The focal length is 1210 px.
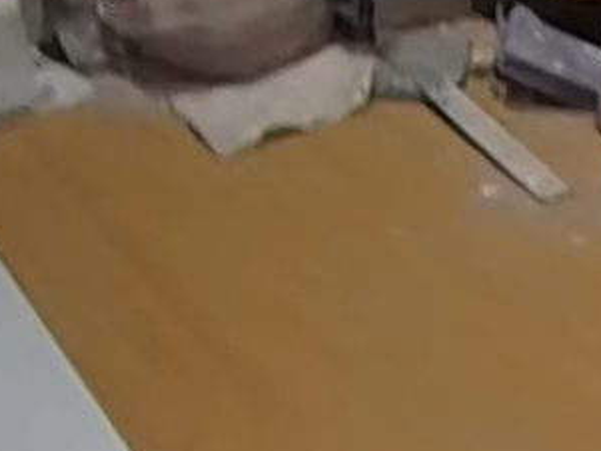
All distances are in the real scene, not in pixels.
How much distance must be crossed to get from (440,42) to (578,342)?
0.510 meters

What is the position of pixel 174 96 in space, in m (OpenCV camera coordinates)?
(-0.125, -0.128, 1.211)

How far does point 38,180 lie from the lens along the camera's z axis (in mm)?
990

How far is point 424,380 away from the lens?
0.793 meters

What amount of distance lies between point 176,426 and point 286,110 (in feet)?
1.542

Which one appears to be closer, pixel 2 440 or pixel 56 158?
pixel 56 158

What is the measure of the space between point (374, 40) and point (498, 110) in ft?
0.653

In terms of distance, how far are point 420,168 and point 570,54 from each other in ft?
0.646

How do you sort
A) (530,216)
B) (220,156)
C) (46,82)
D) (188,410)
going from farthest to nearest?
(46,82) > (220,156) > (530,216) > (188,410)

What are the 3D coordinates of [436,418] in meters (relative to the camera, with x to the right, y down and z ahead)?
(0.085, 0.121, 0.757)

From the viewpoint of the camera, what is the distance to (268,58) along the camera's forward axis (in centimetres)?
124.9

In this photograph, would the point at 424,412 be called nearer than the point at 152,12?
Yes

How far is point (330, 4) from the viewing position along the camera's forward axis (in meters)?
1.290

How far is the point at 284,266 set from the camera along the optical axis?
2.998 feet

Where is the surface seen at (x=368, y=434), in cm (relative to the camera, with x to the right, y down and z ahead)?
(4.2, 12.9, 74.5)

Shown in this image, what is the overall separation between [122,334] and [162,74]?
0.442 meters

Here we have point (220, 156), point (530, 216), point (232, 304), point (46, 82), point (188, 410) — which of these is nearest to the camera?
point (188, 410)

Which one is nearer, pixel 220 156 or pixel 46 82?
pixel 220 156

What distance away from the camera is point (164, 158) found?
41.97 inches

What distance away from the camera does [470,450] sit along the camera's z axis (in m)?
0.735

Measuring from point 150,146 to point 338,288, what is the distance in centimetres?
27.0

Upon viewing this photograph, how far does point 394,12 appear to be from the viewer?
1.288 metres

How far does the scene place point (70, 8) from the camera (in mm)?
1308
